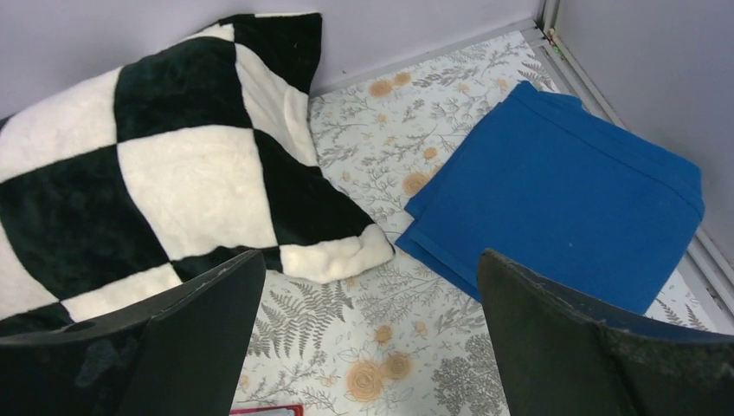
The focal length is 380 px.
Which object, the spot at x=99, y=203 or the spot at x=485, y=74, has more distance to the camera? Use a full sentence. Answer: Of the spot at x=99, y=203 and the spot at x=485, y=74, the more remote from the camera is the spot at x=485, y=74.
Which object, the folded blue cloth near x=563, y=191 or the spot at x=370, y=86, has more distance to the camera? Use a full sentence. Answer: Of the folded blue cloth near x=563, y=191 and the spot at x=370, y=86, the more remote from the camera is the spot at x=370, y=86.
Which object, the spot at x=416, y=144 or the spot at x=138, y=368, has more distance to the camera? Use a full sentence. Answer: Of the spot at x=416, y=144 and the spot at x=138, y=368, the more remote from the camera is the spot at x=416, y=144.
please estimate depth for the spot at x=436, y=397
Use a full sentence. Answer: The spot at x=436, y=397 has a depth from the camera of 40.5 centimetres.
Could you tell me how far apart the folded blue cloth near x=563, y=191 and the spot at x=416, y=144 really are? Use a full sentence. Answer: The vector from the folded blue cloth near x=563, y=191 to the spot at x=416, y=144 has a length of 21.5 centimetres.
